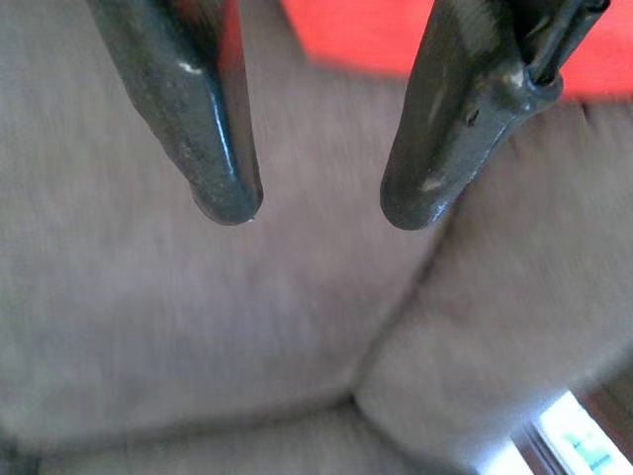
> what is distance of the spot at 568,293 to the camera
34.7 cm.
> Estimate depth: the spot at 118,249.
37.5 cm.
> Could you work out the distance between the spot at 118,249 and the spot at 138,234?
2.4 cm.
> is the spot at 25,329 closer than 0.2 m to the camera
No.
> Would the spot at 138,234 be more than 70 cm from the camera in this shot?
No.
